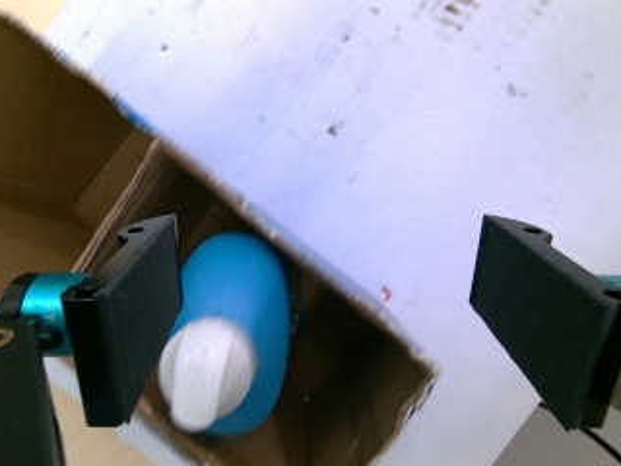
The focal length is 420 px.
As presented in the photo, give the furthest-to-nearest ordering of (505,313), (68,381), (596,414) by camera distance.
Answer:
(68,381), (505,313), (596,414)

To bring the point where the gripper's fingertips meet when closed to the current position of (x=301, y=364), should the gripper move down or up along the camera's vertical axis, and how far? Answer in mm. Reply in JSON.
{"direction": "down", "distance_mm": 97}

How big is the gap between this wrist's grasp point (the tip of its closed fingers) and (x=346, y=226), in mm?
225

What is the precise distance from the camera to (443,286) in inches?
13.17

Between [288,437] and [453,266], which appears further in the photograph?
[453,266]

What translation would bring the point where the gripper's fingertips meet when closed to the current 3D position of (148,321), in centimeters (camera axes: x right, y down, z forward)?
(-3.8, 1.2, -2.8)

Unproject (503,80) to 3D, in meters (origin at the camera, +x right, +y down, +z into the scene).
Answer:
(0.152, -0.120, 0.338)

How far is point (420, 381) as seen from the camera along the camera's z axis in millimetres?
176

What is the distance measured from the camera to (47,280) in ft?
0.253

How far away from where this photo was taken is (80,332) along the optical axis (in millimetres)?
67

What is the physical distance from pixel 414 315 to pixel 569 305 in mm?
265

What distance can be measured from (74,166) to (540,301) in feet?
1.032

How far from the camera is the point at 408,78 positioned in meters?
0.338

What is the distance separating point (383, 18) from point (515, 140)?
0.143m

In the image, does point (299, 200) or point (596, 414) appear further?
point (299, 200)

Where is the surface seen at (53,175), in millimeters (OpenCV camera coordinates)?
(-182, -40, 286)

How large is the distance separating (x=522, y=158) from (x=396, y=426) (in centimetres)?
25.1

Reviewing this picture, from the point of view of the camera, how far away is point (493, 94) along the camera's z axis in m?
0.338

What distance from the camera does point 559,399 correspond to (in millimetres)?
80

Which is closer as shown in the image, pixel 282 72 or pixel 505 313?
pixel 505 313

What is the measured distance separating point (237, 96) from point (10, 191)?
17.7cm

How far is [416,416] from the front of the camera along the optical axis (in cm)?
33.3

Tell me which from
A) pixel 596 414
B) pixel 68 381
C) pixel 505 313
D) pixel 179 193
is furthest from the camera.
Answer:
pixel 68 381

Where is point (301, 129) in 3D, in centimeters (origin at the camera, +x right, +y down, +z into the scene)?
(-0.7, -8.3, 33.8)

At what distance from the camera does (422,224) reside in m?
0.336

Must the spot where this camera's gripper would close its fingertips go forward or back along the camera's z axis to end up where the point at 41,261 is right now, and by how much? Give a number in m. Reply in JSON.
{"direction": "forward", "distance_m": 0.113}

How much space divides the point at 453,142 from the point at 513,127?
0.159ft
